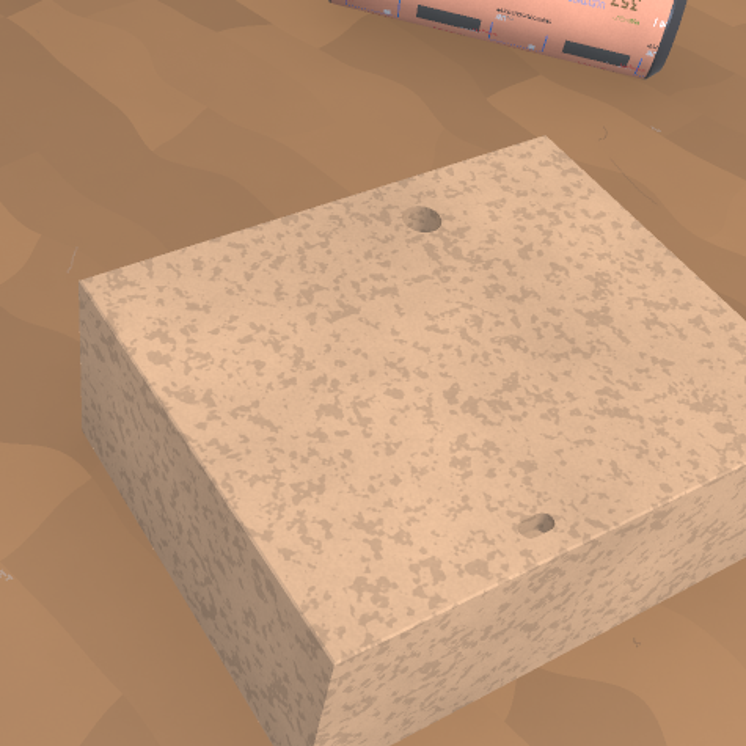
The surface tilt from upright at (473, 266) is 90 degrees.
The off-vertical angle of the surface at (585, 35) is 7 degrees.
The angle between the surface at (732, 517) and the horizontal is 90 degrees.
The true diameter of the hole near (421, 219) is 1 cm.
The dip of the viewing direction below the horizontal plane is 47 degrees.
